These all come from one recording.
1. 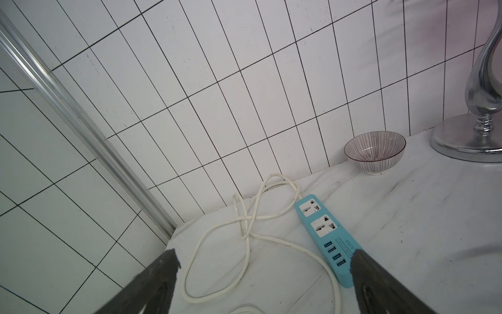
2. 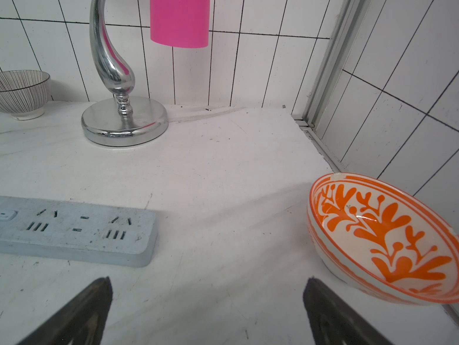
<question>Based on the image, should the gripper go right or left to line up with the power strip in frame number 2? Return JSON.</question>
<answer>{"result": "left"}</answer>
